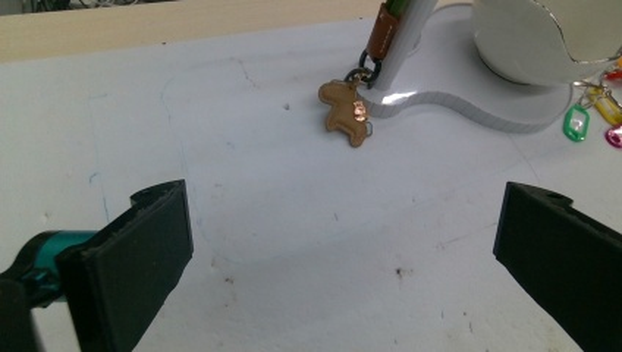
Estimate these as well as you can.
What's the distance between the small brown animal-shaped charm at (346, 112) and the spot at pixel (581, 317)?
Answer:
Approximately 211mm.
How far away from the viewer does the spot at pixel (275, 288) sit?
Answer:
The camera is 202mm from the spot at pixel (275, 288).
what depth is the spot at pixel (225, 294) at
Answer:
195mm, roughly.
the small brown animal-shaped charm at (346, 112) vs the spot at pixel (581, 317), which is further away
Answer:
I'd go with the small brown animal-shaped charm at (346, 112).
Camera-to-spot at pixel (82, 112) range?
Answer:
It's 233mm away.
